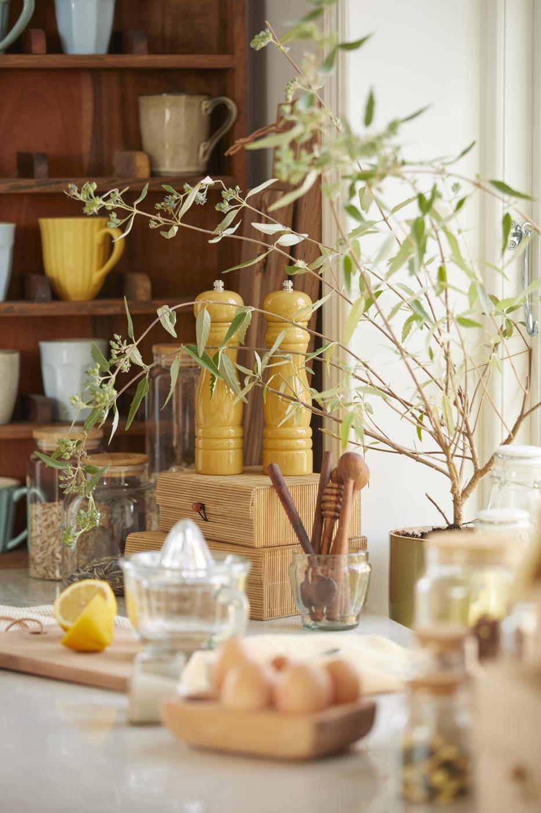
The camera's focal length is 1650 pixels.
How big is the glass jar with wooden lid seen at 48,498 along its longest side in m?
0.20 m.
How big is the yellow pepper mill seen at 222,398 along its longest side in m?
0.21 m.
How big is the stacked rattan box seen at 241,528 along its longest side in m?
0.22 m.
How big is the yellow salt mill seen at 296,380 along its longest side in m?
0.21 m.
